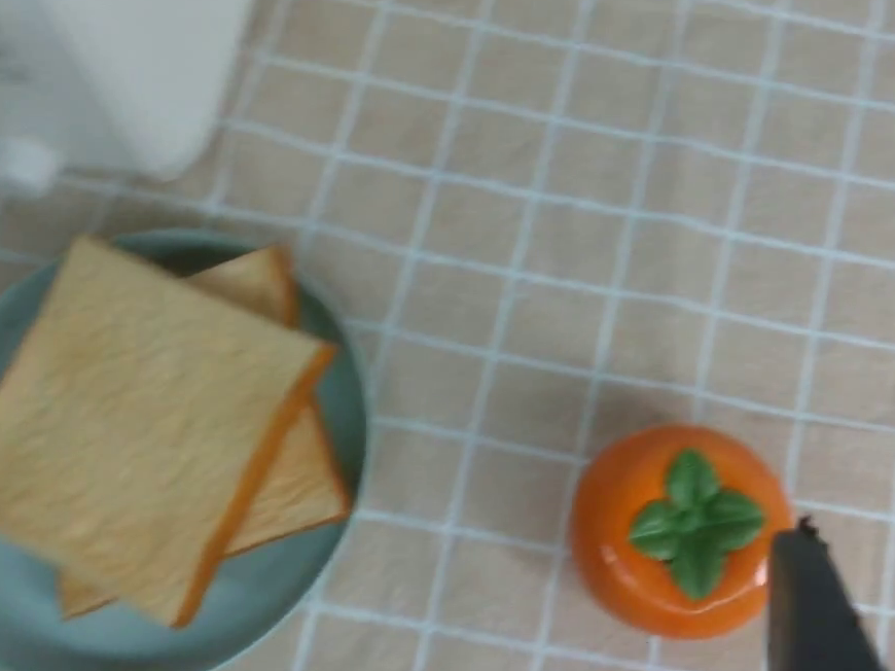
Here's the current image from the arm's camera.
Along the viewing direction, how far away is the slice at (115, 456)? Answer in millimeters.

366 mm

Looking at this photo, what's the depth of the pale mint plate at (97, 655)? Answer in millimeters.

376 mm

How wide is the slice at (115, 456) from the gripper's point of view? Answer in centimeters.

11.4 cm

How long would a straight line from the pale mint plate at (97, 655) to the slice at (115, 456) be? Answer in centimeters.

8.2 cm

